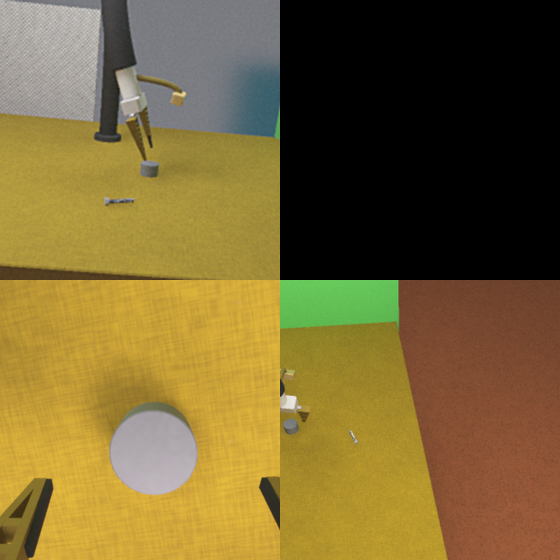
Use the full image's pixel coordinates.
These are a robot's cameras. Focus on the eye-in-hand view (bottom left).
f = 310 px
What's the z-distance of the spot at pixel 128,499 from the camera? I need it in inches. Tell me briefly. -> It's roughly 7 inches from the lens.
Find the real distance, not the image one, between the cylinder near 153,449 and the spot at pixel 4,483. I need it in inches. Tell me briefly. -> I'd say 4 inches.
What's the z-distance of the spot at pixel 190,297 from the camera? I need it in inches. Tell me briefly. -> Around 6 inches.
